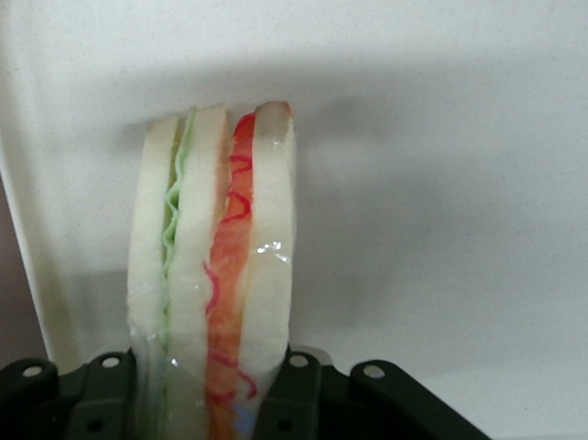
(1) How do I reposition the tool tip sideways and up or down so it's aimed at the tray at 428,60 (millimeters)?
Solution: right 80, up 100
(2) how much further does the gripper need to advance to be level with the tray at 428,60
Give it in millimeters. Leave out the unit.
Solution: 17
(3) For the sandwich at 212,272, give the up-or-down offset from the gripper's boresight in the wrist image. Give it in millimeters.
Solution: up 39
